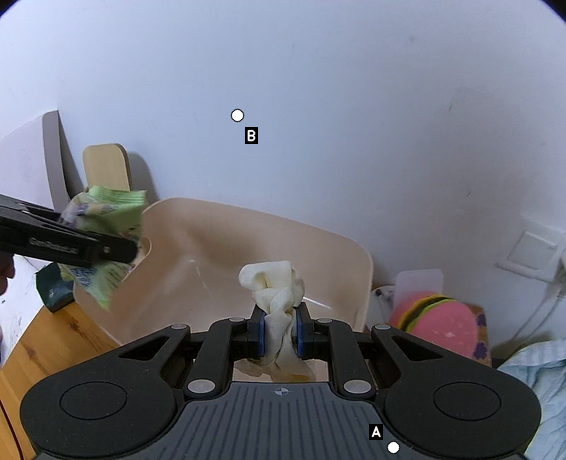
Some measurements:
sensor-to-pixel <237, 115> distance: 0.270 m
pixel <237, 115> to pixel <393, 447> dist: 0.309 m
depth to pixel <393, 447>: 0.037 m
